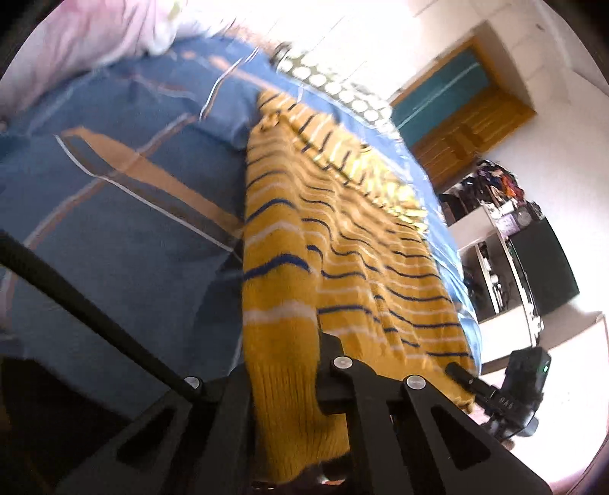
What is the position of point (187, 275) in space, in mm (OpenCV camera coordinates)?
(-80, 13, 148)

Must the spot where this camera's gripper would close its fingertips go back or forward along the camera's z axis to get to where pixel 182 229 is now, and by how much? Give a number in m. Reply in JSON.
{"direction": "forward", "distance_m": 0.031}

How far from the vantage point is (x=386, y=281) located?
271 mm

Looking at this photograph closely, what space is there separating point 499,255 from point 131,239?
203.7 centimetres

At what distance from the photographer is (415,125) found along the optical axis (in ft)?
8.679

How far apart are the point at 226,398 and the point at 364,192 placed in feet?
1.144

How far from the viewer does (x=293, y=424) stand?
0.070m

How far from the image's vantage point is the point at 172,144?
185mm

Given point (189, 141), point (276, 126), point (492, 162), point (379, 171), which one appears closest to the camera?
point (189, 141)

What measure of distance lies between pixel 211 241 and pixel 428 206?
2.075 ft

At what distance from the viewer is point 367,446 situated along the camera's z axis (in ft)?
0.139

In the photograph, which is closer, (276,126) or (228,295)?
(228,295)

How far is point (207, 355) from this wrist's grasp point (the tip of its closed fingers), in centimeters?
6.8

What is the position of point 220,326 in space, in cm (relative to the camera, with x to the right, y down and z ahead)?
(-5.5, 4.7, 14.6)

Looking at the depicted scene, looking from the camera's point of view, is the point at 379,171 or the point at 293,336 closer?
the point at 293,336

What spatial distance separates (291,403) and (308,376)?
1.2cm

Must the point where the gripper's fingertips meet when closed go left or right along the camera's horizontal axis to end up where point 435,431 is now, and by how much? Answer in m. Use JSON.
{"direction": "right", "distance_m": 0.038}

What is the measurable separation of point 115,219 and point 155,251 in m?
0.042

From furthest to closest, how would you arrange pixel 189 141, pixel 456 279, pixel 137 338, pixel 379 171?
pixel 456 279, pixel 379 171, pixel 189 141, pixel 137 338

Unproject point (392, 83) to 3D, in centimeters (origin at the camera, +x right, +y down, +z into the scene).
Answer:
(84.0, -161.0, 162.1)

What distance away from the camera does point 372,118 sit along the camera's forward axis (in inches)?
24.36

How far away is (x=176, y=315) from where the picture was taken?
131 mm

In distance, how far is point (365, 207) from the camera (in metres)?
0.341

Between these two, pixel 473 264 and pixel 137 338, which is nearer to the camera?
pixel 137 338

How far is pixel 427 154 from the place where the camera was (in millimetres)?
2573

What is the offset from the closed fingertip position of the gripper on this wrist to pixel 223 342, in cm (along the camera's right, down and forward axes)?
(-5.3, 2.3, 1.2)

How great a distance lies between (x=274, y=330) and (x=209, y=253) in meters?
0.101
